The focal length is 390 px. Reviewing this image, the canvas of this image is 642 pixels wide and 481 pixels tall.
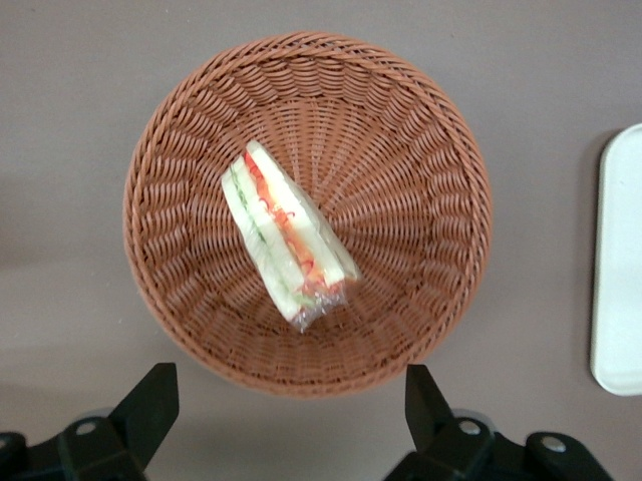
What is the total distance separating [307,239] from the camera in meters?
0.25

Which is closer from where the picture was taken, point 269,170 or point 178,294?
point 269,170

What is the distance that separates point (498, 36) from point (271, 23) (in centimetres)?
19.4

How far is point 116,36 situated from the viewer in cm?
32.7

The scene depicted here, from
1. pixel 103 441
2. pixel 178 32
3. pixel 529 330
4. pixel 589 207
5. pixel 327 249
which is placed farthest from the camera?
pixel 529 330

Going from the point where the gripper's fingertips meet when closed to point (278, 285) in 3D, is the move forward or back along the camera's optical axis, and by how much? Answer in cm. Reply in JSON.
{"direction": "forward", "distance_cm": 8.6}

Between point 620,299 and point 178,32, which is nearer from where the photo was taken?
point 178,32

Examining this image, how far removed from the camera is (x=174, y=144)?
0.31m

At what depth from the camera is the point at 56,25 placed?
1.066 ft

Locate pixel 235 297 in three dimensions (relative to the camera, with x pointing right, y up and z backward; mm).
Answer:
(-82, -48, -362)

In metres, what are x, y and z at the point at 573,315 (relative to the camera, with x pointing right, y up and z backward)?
(0.248, -0.069, -0.385)

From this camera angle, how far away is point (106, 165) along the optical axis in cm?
34.9

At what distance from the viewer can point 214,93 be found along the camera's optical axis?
29.6cm

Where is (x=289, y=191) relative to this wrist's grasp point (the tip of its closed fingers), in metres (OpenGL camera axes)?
(-0.012, 0.090, -0.108)

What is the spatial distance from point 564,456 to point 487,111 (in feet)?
1.04

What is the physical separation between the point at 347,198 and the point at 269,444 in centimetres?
27.2

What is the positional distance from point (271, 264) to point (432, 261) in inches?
6.22

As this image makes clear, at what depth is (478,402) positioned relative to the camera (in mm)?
403

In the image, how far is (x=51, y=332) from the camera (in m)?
0.38

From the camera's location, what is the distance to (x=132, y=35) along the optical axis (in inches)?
12.89

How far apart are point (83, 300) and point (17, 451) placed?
1.032 feet

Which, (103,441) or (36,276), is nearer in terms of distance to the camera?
(103,441)

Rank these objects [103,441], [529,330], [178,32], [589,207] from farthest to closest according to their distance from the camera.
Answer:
[529,330], [589,207], [178,32], [103,441]

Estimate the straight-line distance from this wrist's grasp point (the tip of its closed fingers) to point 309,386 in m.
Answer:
0.18

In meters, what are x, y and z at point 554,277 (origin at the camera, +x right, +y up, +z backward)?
(0.224, -0.031, -0.377)

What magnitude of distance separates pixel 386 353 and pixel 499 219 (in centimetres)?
16.3

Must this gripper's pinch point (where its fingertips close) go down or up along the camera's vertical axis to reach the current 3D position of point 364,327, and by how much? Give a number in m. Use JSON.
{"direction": "down", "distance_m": 0.024}
